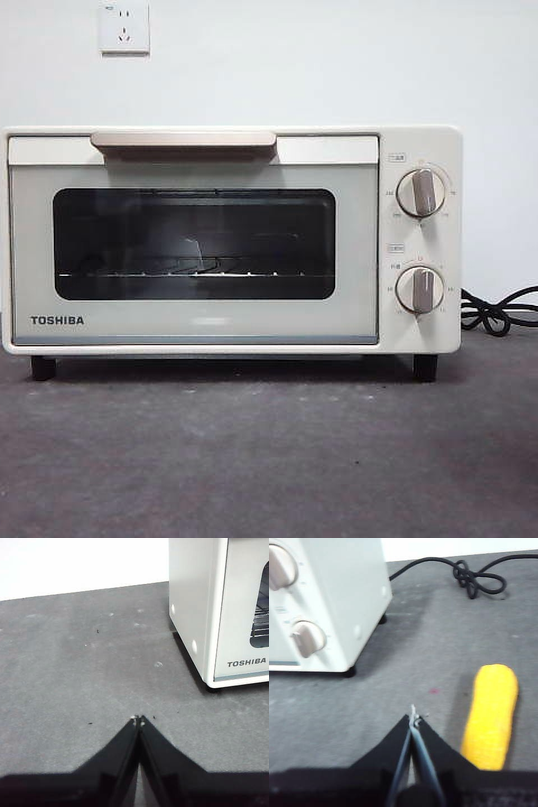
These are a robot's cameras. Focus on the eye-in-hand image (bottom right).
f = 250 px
Do you know how far the fingertips are from the yellow corn @ (491, 714)?
Answer:
4.4 inches
